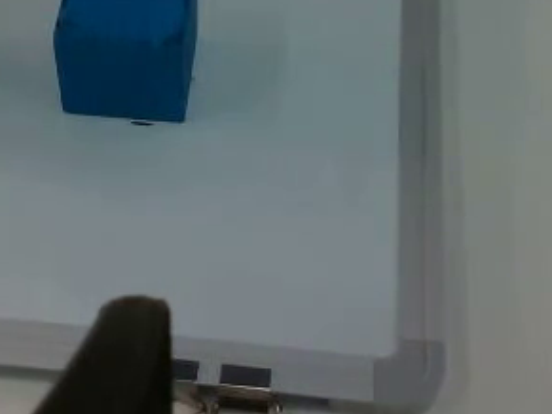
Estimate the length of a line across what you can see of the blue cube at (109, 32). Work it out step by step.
Physical size ≈ 5.2 cm
Opposite edges: (56, 29), (194, 39)
Size in the image = √((194 − 56)² + (39 − 29)²) = 138 px
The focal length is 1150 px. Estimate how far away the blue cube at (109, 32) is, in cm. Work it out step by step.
Depth = focal length × physical size ÷ size in the image = 1150 × 5.2 ÷ 138 = 43.3 cm
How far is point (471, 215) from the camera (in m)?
0.44
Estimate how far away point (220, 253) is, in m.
0.43
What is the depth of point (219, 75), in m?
0.48
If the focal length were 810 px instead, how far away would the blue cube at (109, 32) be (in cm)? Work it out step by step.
Depth = focal length × physical size ÷ size in the image = 810 × 5.2 ÷ 138 = 30.5 cm
